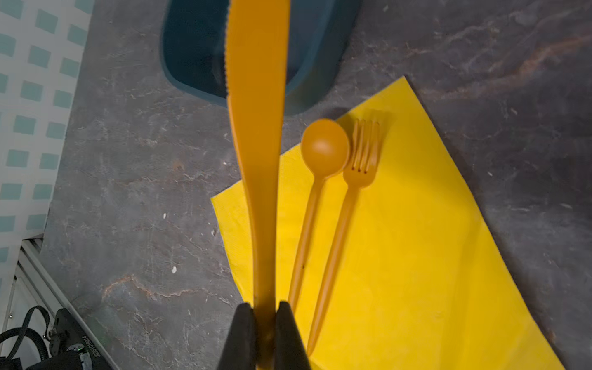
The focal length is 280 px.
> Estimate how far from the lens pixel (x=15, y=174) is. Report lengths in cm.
46.2 cm, roughly.
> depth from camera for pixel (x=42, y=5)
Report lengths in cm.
Roughly 42.1 cm from the viewpoint.
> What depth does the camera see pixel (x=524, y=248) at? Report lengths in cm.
Close to 18.2 cm.
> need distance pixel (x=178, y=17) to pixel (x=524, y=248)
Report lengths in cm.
30.8 cm or so.
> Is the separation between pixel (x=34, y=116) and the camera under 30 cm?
No.
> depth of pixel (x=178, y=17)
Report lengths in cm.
That's 23.9 cm.
